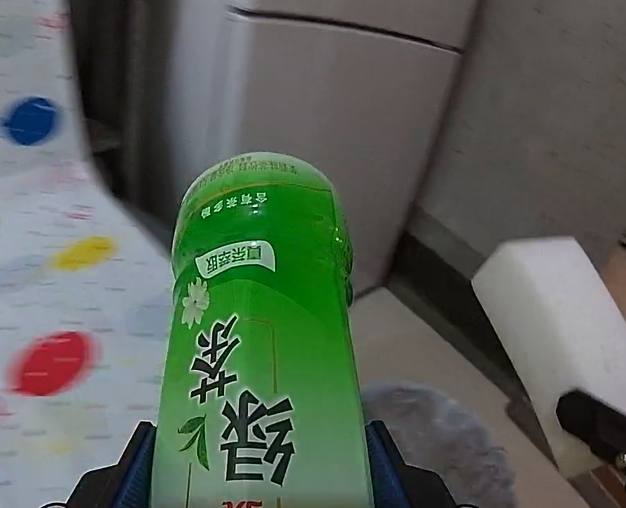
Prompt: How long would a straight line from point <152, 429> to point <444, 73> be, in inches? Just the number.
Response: 31.1

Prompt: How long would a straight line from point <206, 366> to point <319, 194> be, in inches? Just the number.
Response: 3.1

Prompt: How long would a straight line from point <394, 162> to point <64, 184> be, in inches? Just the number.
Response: 23.0

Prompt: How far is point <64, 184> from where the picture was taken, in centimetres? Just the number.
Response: 34.0

